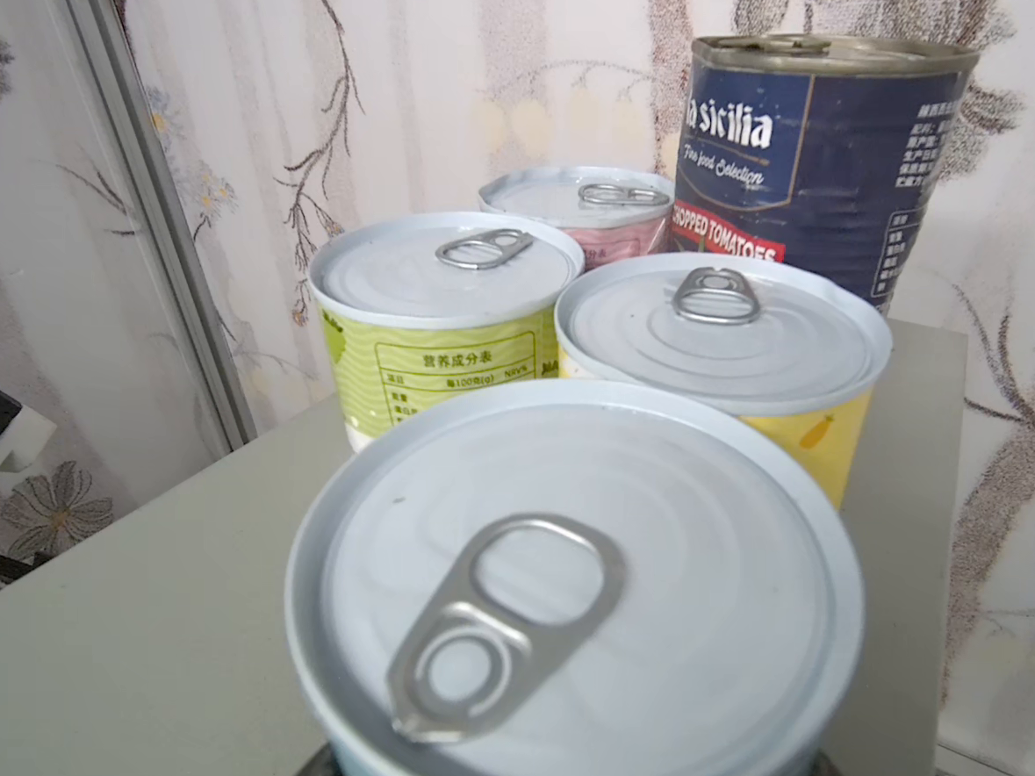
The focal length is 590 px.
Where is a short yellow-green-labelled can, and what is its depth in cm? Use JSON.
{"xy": [428, 361], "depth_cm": 14.2}
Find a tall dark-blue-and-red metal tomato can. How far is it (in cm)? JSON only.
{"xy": [821, 161], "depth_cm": 15.0}
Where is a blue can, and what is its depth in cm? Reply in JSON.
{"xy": [575, 627], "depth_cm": 7.2}
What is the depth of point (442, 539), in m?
0.083
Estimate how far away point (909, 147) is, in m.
0.150
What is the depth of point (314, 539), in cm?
8.2
